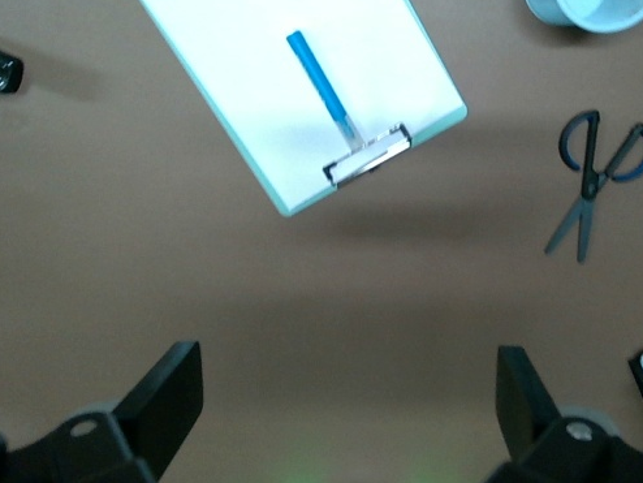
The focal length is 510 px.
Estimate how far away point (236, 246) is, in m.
0.55
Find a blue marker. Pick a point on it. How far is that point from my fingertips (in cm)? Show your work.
Where the fingertips would meet: pixel (354, 358), depth ≈ 16.4 cm
Blue marker: pixel (296, 39), depth ≈ 47.8 cm
Forward = object depth - fingertip depth = 47.8 - 16.4 = 31.4 cm
Right of the fingertips ≈ -7.6 cm
Down from the fingertips ≈ -18.9 cm
Total distance = sqrt(forward^2 + right^2 + down^2) = sqrt(31.4^2 + (-7.6)^2 + (-18.9)^2) = 37.4 cm
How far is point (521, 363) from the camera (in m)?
0.13
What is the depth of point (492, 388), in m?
0.59
